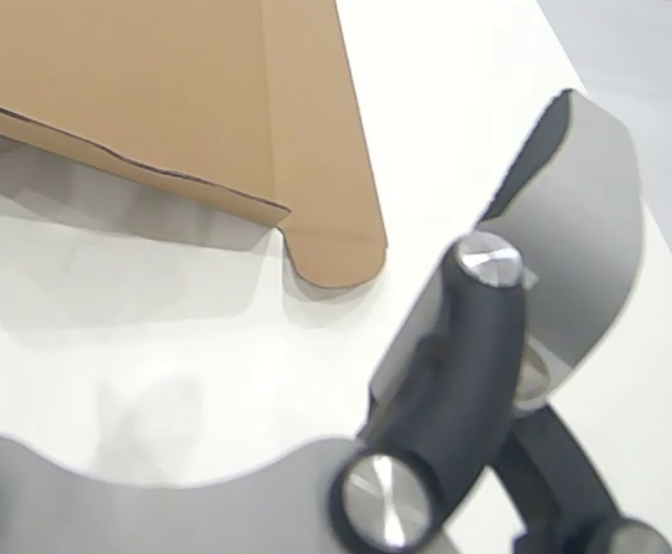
The spot at x=314, y=432 lies at roughly 30.3 centimetres from the camera.
The spot at x=472, y=20 lies at roughly 51.6 centimetres from the camera.
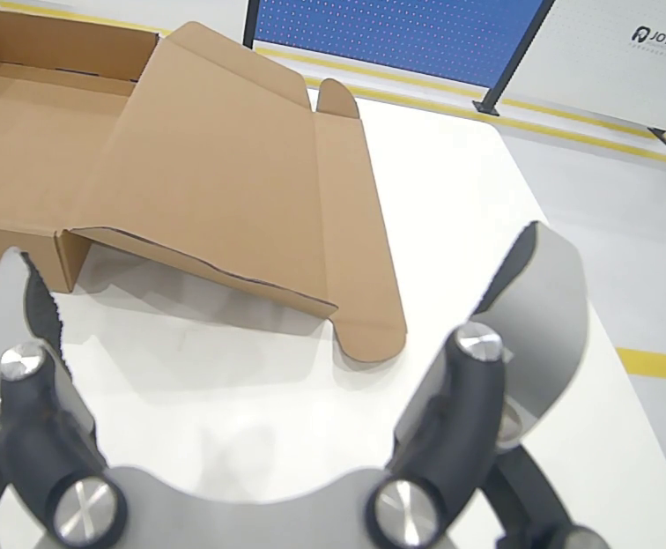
The spot at x=661, y=277 lies at roughly 182.8 centimetres from the camera.
The spot at x=204, y=137 lies at roughly 36.8 centimetres from the camera.
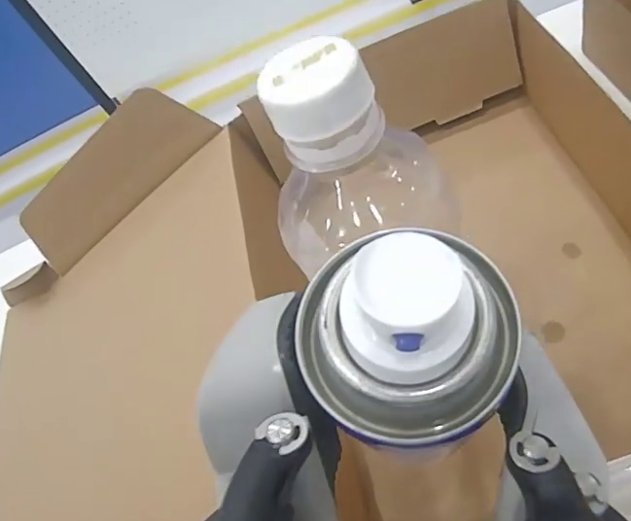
The spot at x=402, y=78 lies at roughly 35.2 centimetres from the camera.
The spot at x=320, y=247 lies at roughly 16.0 centimetres from the camera.
